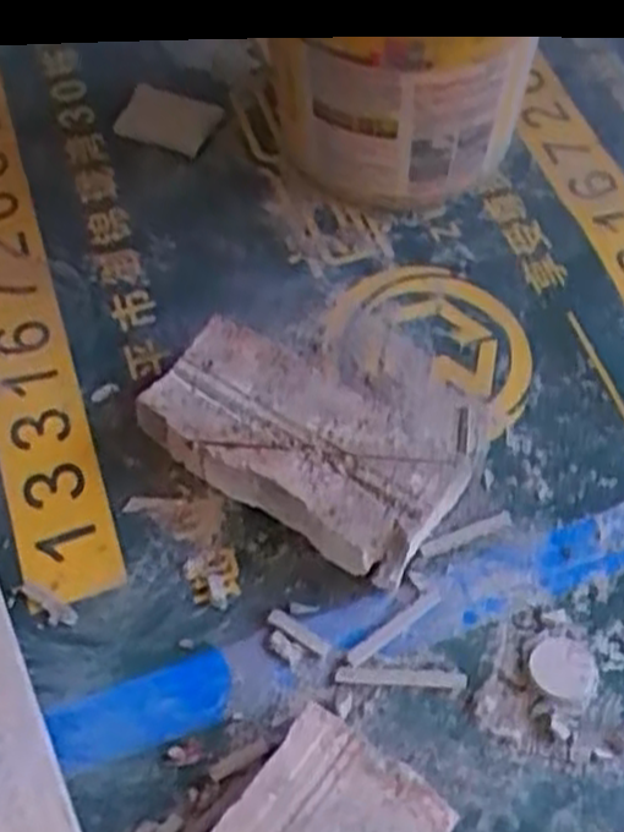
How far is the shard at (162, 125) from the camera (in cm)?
83.8
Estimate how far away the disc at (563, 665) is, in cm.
61.5
